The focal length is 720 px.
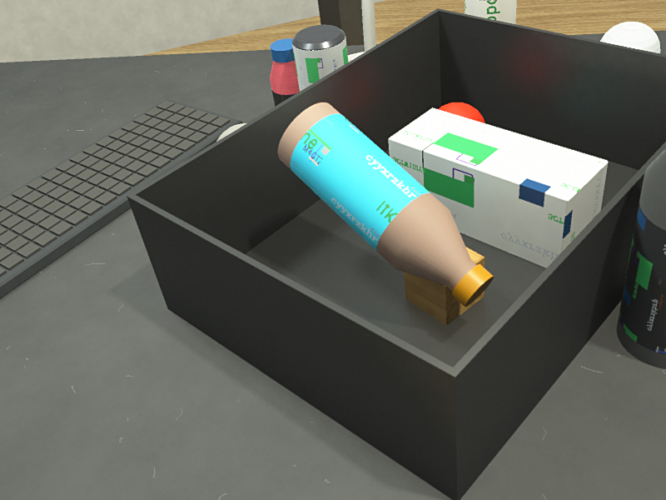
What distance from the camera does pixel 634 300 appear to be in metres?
0.50

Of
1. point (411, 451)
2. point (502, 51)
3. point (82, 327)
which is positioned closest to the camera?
point (411, 451)

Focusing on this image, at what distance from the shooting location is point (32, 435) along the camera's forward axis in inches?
21.09

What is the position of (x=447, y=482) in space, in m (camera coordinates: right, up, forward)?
(0.071, -0.144, 0.447)

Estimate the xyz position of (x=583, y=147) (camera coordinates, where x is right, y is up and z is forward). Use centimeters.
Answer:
(25.1, 10.2, 72.4)

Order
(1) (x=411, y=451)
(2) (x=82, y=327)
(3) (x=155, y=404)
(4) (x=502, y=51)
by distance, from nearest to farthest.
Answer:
(1) (x=411, y=451) → (3) (x=155, y=404) → (2) (x=82, y=327) → (4) (x=502, y=51)

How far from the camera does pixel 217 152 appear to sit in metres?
0.60

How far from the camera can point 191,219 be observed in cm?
60.2

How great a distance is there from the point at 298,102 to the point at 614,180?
12.14 inches

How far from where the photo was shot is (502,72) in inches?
29.21

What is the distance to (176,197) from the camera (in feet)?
1.91

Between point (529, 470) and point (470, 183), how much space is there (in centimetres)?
24.6

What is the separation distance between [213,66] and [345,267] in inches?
19.24

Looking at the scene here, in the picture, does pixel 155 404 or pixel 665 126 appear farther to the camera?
pixel 665 126

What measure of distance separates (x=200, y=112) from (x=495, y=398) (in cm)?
55.9

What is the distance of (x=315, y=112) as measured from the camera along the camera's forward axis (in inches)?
21.83

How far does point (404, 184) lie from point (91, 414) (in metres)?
0.29

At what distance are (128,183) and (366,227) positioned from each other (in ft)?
1.10

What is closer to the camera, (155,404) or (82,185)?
(155,404)

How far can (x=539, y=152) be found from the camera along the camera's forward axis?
1.995 feet

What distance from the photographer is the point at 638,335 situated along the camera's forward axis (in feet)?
1.68

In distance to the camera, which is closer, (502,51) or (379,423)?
(379,423)

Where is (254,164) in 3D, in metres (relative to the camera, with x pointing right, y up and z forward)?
(-0.069, 0.075, 0.634)
